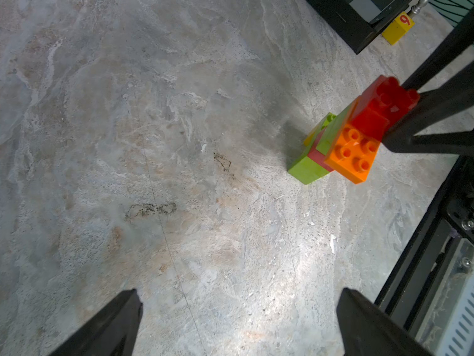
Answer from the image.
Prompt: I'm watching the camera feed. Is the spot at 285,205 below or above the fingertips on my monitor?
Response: above

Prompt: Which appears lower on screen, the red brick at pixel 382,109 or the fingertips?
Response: the fingertips

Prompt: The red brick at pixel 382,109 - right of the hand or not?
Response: yep

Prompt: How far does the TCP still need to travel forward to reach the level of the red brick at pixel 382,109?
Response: 9.6 cm

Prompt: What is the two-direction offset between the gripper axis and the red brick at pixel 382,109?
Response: right: 10.6 cm / up: 6.2 cm

